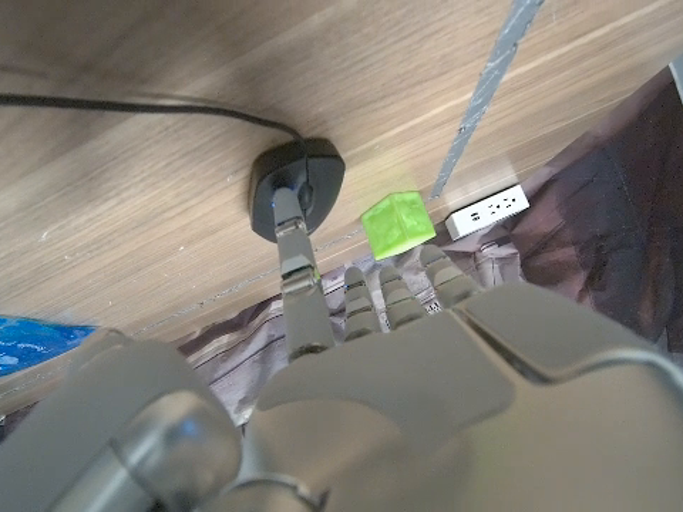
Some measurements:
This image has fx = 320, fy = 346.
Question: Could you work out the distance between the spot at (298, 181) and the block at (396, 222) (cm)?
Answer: 18.8 cm

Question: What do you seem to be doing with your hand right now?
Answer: Touching a black corded device

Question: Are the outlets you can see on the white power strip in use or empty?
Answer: Empty

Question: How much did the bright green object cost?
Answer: I can't tell its price from the photo.

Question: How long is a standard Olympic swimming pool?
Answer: 50 metres

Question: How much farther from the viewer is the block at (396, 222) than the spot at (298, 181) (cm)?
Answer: 16.8 cm

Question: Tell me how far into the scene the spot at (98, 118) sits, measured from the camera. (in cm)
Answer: 11.0 cm

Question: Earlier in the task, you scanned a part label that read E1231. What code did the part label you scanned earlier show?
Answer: The part label showed E1231.

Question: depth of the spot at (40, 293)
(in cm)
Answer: 22.2 cm

